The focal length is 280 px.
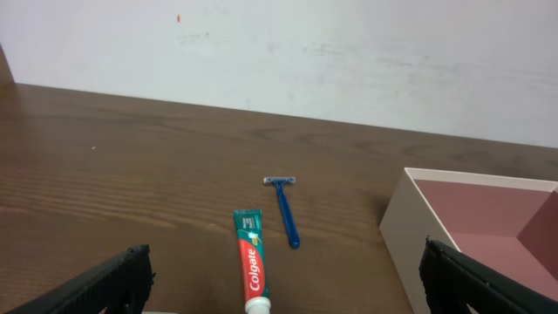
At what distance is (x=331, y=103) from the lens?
0.606 meters

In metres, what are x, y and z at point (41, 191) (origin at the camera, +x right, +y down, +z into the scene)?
(-0.291, 0.041, 0.340)

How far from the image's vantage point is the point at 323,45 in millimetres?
543

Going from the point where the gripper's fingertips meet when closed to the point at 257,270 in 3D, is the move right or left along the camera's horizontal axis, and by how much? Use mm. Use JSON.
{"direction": "left", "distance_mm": 21}

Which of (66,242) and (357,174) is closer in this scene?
(66,242)

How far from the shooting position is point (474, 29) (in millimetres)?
521

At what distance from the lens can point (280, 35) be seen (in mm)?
535

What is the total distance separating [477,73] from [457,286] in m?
0.640

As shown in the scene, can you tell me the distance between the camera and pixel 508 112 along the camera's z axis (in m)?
0.608

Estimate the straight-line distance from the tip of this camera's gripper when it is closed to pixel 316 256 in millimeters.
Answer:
226

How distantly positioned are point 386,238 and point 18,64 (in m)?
0.761

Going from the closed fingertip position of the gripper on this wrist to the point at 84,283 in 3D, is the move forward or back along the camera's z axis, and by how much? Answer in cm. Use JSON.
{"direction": "back", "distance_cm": 2.9}

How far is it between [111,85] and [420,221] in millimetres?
629

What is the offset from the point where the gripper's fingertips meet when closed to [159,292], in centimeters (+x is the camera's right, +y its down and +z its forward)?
(-10.8, 8.7, 15.6)

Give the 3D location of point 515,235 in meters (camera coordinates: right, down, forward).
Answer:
(0.302, 0.101, 0.361)

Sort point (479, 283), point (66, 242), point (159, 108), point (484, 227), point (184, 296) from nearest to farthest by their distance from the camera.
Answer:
point (479, 283), point (184, 296), point (66, 242), point (484, 227), point (159, 108)

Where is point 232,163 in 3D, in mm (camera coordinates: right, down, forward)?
(-76, 9, 439)

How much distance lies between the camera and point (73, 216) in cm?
31.3

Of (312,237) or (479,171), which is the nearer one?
(312,237)

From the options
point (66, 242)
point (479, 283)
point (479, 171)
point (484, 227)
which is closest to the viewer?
point (479, 283)

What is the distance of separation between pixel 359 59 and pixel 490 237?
0.372 metres

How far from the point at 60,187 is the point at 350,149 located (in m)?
0.441

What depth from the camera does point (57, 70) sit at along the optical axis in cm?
58.0

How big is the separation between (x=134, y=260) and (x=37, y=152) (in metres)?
0.446

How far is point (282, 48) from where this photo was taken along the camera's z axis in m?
0.547

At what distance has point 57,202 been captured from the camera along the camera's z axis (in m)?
0.326

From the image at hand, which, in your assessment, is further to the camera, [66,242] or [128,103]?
[128,103]
